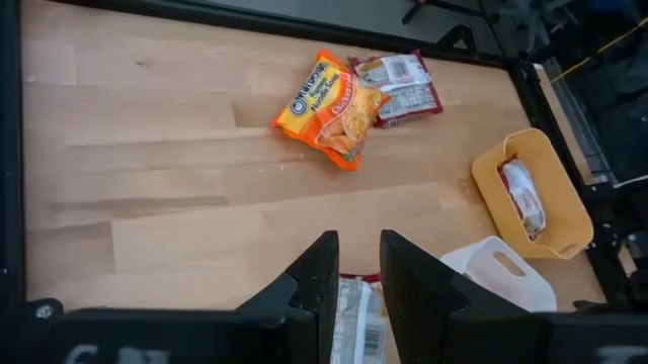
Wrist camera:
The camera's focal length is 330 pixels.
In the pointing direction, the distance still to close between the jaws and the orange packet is 32 cm.
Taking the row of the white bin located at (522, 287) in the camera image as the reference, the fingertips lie above it.
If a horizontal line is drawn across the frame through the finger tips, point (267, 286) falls below it.
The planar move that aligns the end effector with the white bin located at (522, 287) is 26 cm right and 23 cm down.
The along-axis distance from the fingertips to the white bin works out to 28 cm.
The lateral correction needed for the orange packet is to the left.
